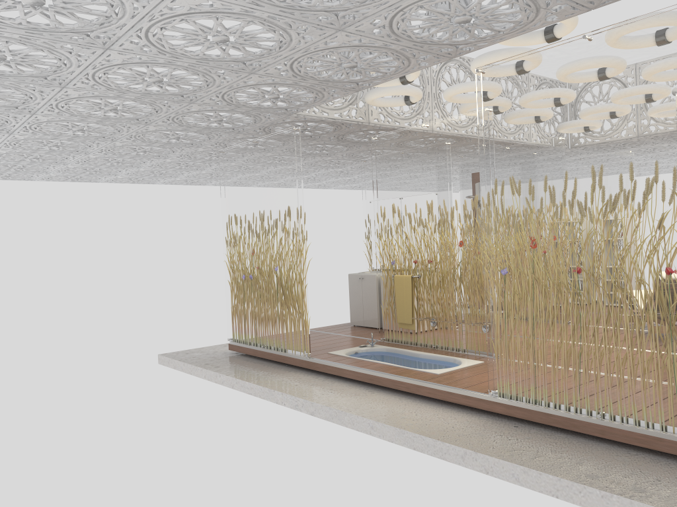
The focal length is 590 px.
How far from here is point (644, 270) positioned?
12.1 ft

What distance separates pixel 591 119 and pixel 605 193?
51 cm

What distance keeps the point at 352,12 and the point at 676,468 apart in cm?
349

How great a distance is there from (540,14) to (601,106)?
0.78 metres

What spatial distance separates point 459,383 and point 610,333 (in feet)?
5.24

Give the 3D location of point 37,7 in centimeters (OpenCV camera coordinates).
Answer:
(-184, -151, 359)

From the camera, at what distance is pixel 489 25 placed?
4201 mm

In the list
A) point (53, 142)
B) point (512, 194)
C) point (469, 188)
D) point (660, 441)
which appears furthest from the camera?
point (53, 142)

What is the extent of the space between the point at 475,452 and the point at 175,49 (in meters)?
3.62

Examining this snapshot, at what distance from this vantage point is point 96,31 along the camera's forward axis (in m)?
3.98

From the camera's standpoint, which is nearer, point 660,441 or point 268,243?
point 660,441

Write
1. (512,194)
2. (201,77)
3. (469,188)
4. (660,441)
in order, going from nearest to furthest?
(660,441) < (512,194) < (201,77) < (469,188)

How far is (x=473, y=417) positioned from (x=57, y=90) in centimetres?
466

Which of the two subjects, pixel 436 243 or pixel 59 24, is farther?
pixel 436 243

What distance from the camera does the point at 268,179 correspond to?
701 centimetres

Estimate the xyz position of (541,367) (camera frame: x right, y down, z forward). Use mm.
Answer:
(1482, 834, 4288)

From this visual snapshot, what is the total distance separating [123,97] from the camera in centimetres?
570

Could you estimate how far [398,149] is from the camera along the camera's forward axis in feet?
23.2

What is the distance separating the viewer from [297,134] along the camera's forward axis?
261 inches

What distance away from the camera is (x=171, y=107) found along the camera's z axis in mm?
6216

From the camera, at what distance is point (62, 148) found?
830 cm

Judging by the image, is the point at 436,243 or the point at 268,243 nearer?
the point at 436,243

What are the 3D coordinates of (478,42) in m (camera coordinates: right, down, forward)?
(1.09, -1.64, 4.56)
